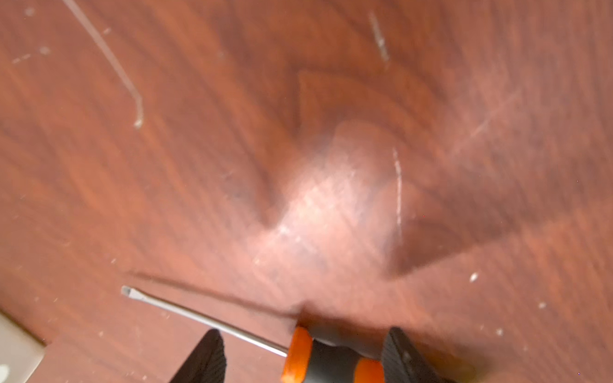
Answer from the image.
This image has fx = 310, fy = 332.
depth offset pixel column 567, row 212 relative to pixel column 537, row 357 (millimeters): -35
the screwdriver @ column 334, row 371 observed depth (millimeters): 114
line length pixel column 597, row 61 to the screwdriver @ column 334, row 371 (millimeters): 110
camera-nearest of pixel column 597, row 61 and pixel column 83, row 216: pixel column 597, row 61
